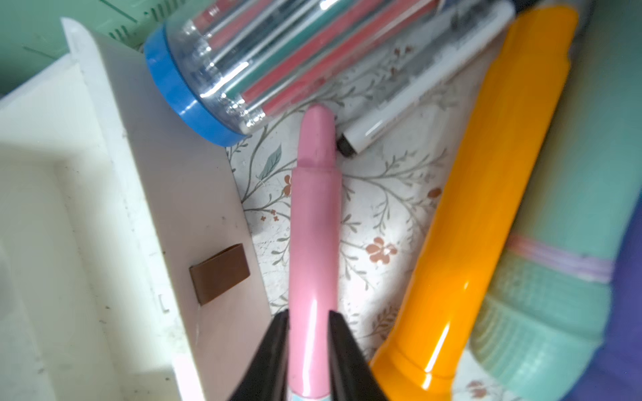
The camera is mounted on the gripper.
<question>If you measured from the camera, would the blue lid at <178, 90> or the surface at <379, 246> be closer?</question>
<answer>the blue lid at <178, 90></answer>
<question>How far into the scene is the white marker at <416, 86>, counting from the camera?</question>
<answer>about 12.7 centimeters</answer>
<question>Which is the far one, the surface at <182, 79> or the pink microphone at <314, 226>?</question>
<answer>the pink microphone at <314, 226></answer>
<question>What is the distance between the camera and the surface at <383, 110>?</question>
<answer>about 13.2 centimeters</answer>
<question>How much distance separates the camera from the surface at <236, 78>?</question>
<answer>about 11.7 centimeters</answer>
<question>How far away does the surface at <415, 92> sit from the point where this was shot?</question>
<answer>about 12.7 centimeters</answer>
